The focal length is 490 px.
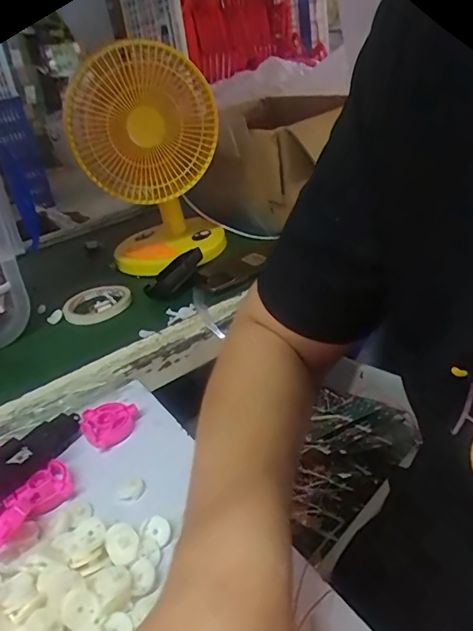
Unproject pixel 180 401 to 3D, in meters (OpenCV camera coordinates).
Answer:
(-0.069, 0.106, 0.601)

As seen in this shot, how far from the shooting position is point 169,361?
0.586m

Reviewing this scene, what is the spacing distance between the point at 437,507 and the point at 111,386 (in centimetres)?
34.5

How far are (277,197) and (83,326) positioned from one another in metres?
0.366

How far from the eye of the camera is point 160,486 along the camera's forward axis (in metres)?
0.414

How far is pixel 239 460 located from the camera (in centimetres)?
25.9

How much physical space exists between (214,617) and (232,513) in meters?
0.047

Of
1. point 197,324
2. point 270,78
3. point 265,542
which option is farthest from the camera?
point 270,78

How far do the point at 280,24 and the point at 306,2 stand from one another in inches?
6.83

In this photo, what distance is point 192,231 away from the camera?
0.869 metres

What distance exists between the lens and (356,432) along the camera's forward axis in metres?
0.717

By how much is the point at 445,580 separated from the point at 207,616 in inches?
10.90

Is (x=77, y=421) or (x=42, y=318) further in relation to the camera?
(x=42, y=318)

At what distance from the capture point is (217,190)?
0.791 metres

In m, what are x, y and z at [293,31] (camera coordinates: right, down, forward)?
(0.276, -1.371, 2.355)

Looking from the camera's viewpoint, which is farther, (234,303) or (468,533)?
(234,303)

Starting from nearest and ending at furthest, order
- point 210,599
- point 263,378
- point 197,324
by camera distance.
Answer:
1. point 210,599
2. point 263,378
3. point 197,324

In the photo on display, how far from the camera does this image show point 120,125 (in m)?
0.716

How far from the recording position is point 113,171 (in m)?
0.713

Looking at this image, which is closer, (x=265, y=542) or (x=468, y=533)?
(x=265, y=542)

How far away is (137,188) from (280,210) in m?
0.233

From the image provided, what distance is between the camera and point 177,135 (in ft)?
2.390

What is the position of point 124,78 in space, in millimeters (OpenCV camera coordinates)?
(-162, -343, 705)
